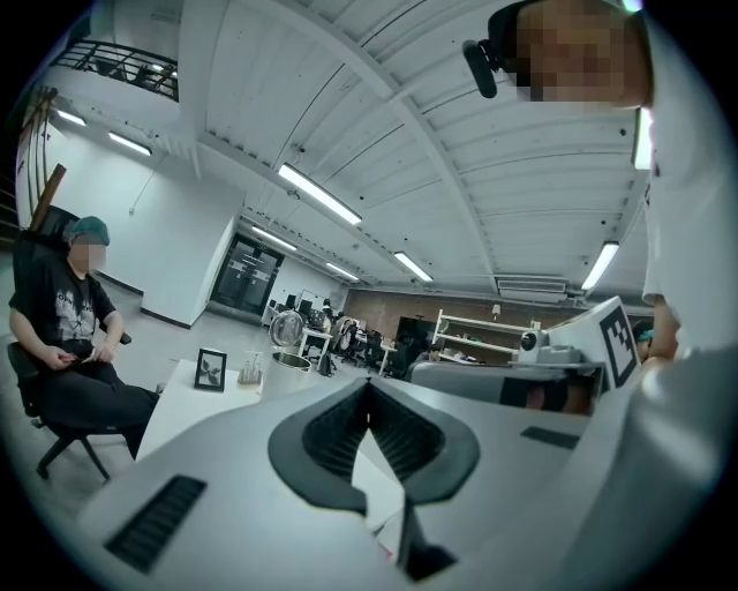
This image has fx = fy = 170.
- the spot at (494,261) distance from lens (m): 2.8
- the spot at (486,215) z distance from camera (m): 1.9
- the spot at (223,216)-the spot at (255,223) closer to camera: spot at (223,216)
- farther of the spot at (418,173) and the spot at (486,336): spot at (486,336)
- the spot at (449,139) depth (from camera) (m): 1.2
